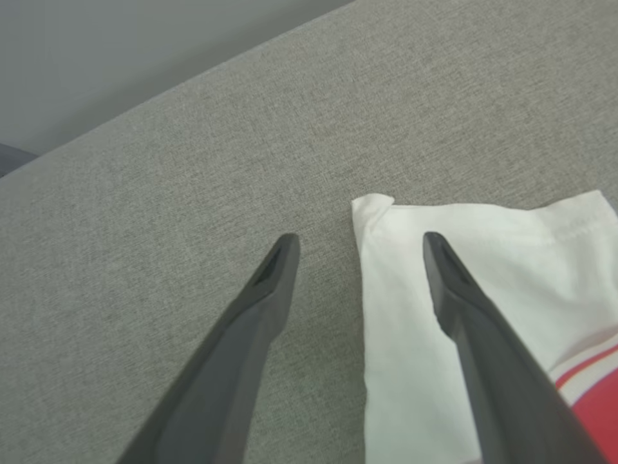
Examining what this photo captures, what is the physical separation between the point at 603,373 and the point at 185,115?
0.255 m

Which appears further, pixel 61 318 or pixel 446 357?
pixel 61 318

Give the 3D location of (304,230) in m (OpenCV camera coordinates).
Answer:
(-0.002, -0.001, 0.161)

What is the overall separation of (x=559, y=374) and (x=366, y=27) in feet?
0.692

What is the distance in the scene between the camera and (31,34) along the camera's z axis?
0.338 metres

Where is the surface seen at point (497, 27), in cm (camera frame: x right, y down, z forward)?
(10.8, -11.9, 16.3)

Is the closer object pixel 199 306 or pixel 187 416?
pixel 187 416

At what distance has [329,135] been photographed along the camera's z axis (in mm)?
169

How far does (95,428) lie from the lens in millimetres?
168

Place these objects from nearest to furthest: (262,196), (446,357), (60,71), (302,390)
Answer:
1. (446,357)
2. (302,390)
3. (262,196)
4. (60,71)

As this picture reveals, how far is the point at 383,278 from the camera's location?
0.436 feet

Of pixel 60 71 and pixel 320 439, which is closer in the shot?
pixel 320 439

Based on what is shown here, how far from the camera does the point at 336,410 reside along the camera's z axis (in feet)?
0.476

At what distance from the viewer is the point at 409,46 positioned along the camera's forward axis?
172mm

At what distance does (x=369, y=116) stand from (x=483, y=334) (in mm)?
133

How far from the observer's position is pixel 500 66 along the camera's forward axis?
156 millimetres

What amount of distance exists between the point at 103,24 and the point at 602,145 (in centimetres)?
46.4

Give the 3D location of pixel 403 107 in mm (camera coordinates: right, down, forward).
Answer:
(51, -68, 163)

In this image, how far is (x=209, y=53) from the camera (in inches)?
16.29

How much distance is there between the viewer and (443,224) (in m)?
0.139

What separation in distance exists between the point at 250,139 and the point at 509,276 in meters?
0.149

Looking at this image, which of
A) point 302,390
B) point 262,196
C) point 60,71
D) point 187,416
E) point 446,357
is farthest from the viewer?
point 60,71

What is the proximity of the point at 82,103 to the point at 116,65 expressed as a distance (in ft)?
0.292
